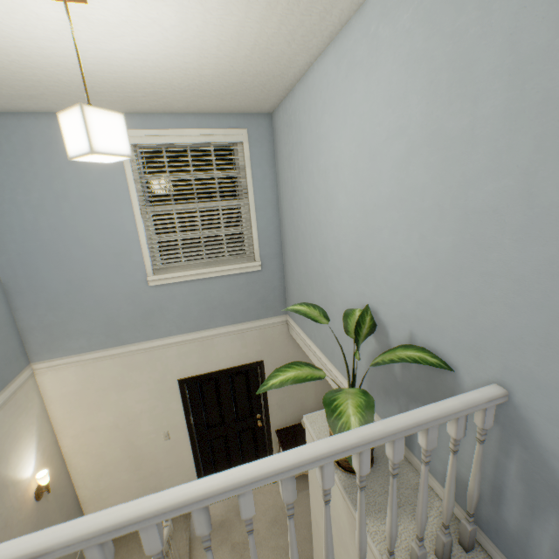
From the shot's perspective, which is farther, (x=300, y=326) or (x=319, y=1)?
(x=300, y=326)

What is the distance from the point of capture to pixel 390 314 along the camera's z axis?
1.62 m

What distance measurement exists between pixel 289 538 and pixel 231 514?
4012 millimetres

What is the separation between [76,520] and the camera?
71 centimetres

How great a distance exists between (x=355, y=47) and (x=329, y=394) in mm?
1863

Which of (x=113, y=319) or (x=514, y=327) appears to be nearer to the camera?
(x=514, y=327)

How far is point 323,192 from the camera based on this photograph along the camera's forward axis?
2.21 meters

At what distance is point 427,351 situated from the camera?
134 centimetres

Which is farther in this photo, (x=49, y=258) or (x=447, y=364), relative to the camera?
(x=49, y=258)

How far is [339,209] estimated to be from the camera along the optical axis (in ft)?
6.61

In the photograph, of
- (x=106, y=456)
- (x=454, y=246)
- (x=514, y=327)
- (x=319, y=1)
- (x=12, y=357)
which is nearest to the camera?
(x=514, y=327)

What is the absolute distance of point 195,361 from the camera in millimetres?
3555

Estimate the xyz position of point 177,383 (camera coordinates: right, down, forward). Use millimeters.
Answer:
(-1295, 1317, 3557)

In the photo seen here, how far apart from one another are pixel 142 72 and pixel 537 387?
2794 millimetres

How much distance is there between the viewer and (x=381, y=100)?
1436 millimetres

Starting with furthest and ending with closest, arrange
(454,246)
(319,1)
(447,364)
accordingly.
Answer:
(319,1) > (447,364) > (454,246)

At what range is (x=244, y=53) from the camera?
1844 millimetres

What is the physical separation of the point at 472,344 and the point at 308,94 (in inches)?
82.6

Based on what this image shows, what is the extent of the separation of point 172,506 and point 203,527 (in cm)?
14

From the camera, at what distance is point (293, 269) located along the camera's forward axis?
3.25 metres

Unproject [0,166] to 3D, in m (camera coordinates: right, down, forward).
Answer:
(-2.57, -1.04, 2.57)

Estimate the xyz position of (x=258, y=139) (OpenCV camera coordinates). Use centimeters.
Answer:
(-24, -158, 316)

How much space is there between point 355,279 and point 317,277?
0.67 metres
